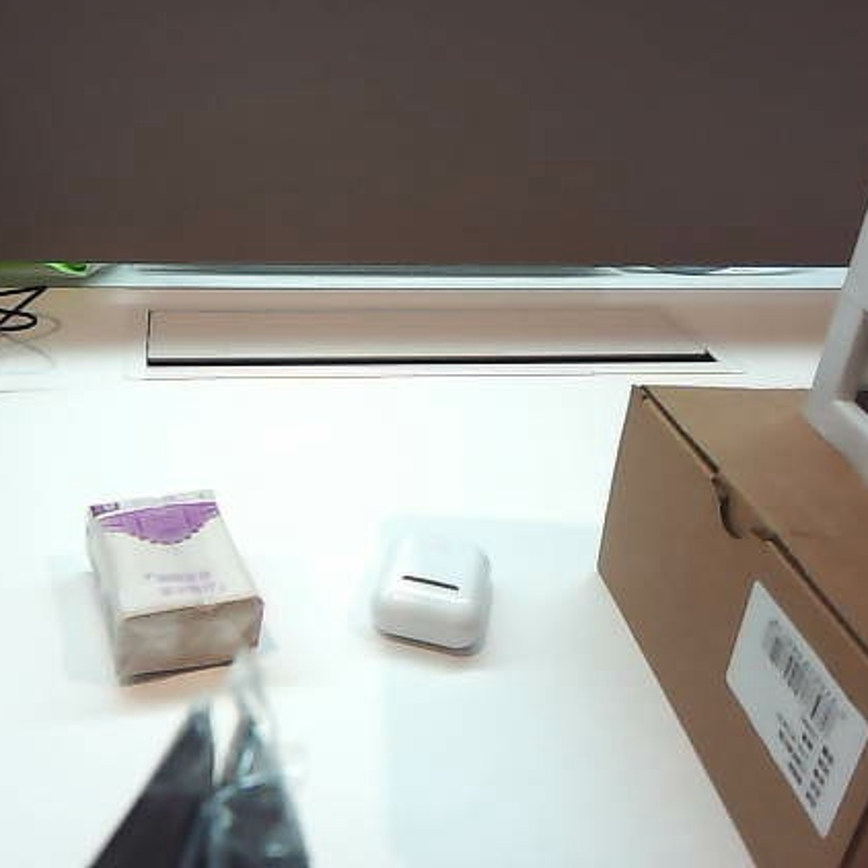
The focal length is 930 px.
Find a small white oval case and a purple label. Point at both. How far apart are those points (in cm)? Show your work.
Small white oval case: pixel (432, 591), depth ≈ 34.7 cm
Purple label: pixel (161, 523), depth ≈ 36.8 cm
Offset across the image ≈ 10.7 cm
Depth offset = 36.8 - 34.7 = 2.1 cm
Total distance = √(offset across the image² + depth offset²) = √(10.7² + 2.1²) = 10.9 cm
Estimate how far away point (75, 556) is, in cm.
39.3
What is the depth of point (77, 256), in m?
0.653
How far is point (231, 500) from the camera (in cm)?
43.6
